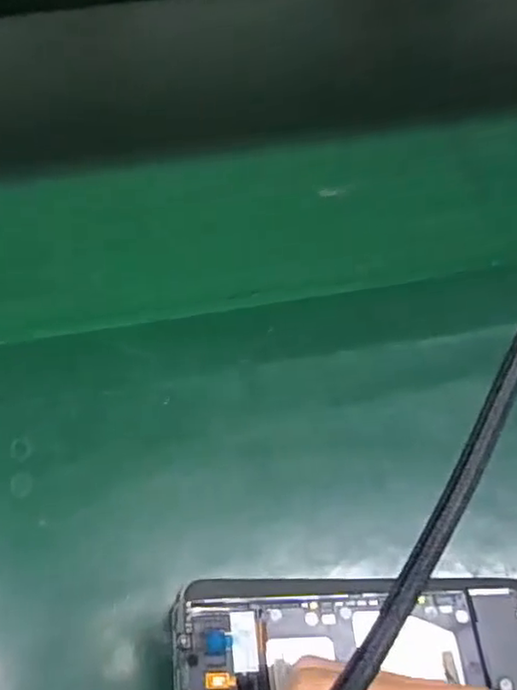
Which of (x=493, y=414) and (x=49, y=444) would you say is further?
(x=49, y=444)

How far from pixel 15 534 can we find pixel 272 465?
5.25 inches

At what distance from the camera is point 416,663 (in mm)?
275

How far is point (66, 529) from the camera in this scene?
0.973 ft

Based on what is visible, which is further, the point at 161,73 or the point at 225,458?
the point at 161,73

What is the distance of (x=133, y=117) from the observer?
76.3 centimetres

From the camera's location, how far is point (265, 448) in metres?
0.331

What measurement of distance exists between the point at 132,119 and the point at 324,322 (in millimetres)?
522

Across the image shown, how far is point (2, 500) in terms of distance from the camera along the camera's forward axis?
297 millimetres

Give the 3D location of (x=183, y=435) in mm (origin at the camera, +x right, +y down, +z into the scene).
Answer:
(-41, 48, 328)

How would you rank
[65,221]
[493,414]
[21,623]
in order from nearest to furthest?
[493,414] < [21,623] < [65,221]

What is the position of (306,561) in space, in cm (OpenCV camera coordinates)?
(2.1, 10.5, 30.9)

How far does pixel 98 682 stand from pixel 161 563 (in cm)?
5.8

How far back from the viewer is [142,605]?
0.944 feet

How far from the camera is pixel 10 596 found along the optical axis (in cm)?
28.0

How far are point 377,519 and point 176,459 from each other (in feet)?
0.342

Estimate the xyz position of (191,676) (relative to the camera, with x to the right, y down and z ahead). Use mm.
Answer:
(-29, 136, 254)

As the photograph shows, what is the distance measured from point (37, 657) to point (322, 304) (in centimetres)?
23.1

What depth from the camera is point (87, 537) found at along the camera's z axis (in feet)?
0.975

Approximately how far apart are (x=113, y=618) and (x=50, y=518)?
2.21 inches

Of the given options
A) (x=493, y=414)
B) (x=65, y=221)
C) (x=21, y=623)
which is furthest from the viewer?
(x=65, y=221)

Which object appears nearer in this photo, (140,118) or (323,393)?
(323,393)

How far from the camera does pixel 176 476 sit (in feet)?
1.048
